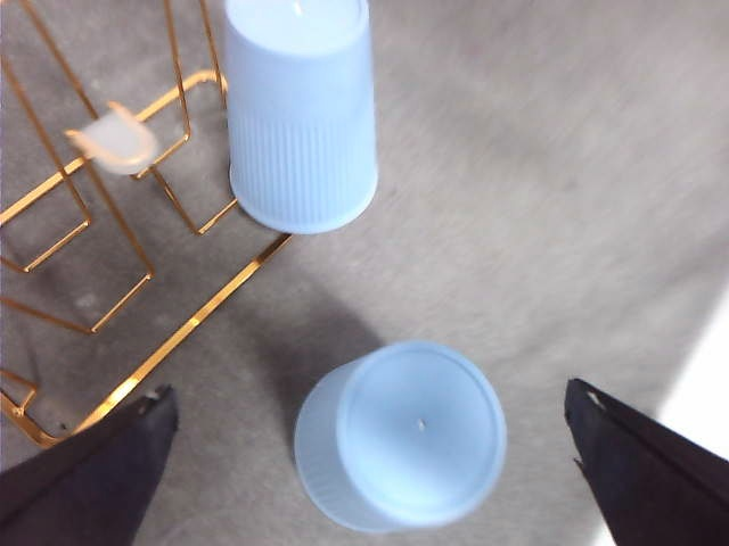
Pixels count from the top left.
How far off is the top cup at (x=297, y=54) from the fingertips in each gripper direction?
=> left by 3.0 centimetres, then up by 8.1 centimetres, then forward by 11.6 centimetres
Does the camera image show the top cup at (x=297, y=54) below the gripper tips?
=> no
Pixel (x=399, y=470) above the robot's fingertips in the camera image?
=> no
